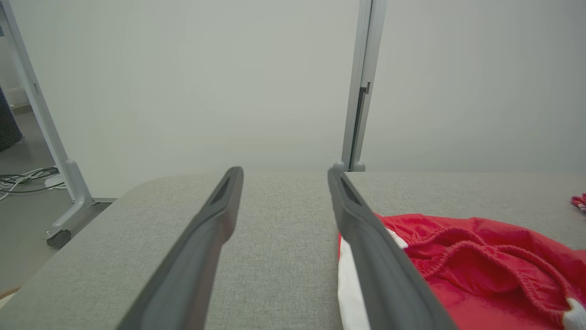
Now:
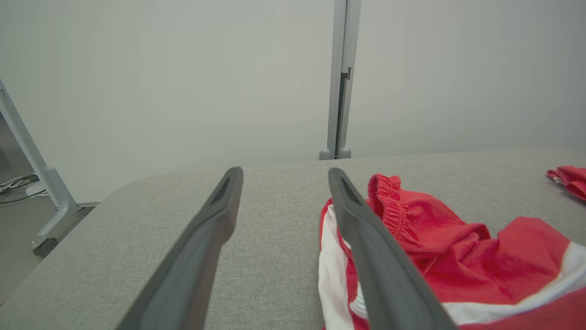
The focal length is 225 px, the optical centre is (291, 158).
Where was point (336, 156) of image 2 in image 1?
[350, 169]
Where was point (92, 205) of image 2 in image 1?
[108, 201]
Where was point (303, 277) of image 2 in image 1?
[318, 286]
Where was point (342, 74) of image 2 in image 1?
[361, 88]
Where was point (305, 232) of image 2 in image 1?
[321, 241]
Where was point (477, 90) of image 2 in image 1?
[497, 111]
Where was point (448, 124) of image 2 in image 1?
[467, 145]
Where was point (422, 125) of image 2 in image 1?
[439, 144]
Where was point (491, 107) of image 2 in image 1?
[511, 130]
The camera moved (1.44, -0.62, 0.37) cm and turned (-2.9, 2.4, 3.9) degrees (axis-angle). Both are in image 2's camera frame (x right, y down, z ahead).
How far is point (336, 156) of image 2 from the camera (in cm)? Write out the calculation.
Same point in image 1: (350, 169)
Lens distortion: small
Without the rotation = (350, 169) rotated by (2.9, -2.4, -3.9) degrees = (340, 154)
Shift in x = 340 - 336 = 4 px, too small to triangulate
Depth by eye ≈ 80.2 cm
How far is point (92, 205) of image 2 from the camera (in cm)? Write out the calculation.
Same point in image 1: (108, 201)
Lens distortion: small
Without the rotation = (108, 201) rotated by (2.9, -2.4, -3.9) degrees = (97, 204)
Shift in x = 97 - 92 = 5 px, too small to triangulate
Depth by eye ≈ 85.5 cm
